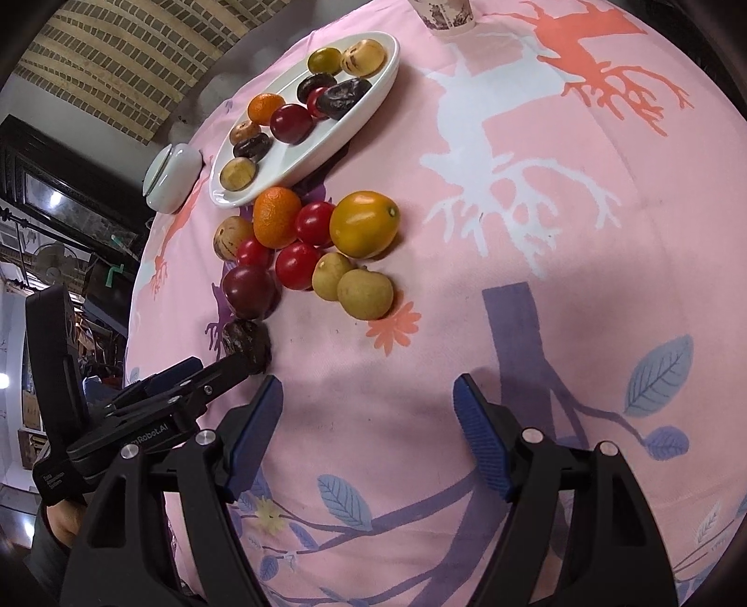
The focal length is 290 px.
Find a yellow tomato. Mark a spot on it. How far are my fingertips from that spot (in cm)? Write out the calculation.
Where the fingertips would meet: pixel (372, 384), depth ~ 12.9 cm
Yellow tomato: pixel (364, 222), depth ~ 14.3 cm
Forward = object depth - fingertip depth = 14.3 - 12.9 = 1.4 cm
Right of the fingertips ~ -0.4 cm
Down from the fingertips ~ -7.9 cm
Straight-line distance = sqrt(forward**2 + right**2 + down**2) = sqrt(1.4**2 + (-0.4)**2 + (-7.9)**2) = 8.0 cm
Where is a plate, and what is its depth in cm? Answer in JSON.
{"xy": [322, 146], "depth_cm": 17.6}
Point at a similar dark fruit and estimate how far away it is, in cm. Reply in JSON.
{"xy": [315, 81], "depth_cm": 20.9}
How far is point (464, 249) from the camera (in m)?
0.140
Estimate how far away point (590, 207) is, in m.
0.105
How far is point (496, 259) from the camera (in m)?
0.130
